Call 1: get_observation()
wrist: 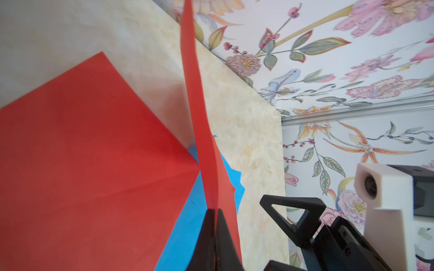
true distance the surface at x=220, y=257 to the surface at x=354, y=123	758 millimeters
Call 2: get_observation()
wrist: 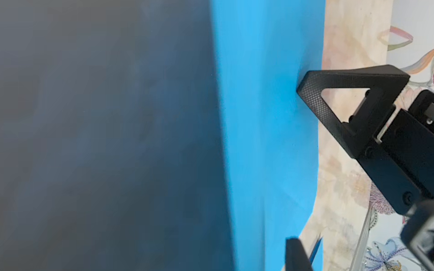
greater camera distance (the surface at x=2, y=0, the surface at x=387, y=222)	The surface at x=387, y=222
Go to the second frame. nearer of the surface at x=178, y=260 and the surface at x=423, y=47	The surface at x=178, y=260
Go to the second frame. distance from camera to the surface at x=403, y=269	739 millimeters
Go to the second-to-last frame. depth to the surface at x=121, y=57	176 millimeters
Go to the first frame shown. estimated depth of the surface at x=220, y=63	336 millimeters
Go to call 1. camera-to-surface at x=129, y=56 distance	183 millimeters
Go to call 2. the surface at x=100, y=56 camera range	73 millimeters
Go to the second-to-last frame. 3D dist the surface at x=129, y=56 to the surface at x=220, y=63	199 millimeters
